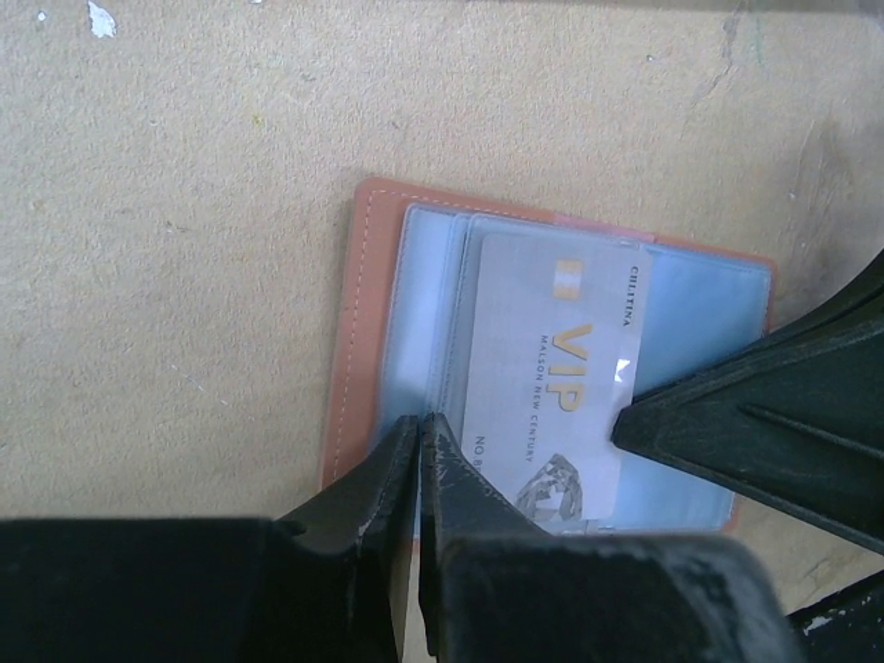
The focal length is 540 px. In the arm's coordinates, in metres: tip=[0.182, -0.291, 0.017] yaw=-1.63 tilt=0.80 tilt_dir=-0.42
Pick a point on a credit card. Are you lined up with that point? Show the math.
Credit card: pixel (560, 304)
Spot straight below the gripper: (410, 419)
Gap right in the picture ≈ 0.041 m
Gap up in the picture ≈ 0.033 m
Picture right, in the arm's axes = (cos(yaw), sin(yaw)) = (cos(-1.63), sin(-1.63)) = (-0.059, -0.998)
Picture up, in the arm's axes = (-sin(yaw), cos(yaw)) = (0.998, -0.059)
Move = gap right * picture right + gap up * picture up = 0.041 * (-0.059, -0.998) + 0.033 * (0.998, -0.059) = (0.031, -0.043) m
Goal = tip + move = (0.182, -0.291) + (0.031, -0.043) = (0.213, -0.334) m
Distance to move = sqrt(0.031^2 + (-0.043)^2) = 0.053 m
Lined up (within 0.02 m)? 0.053 >= 0.02, so no
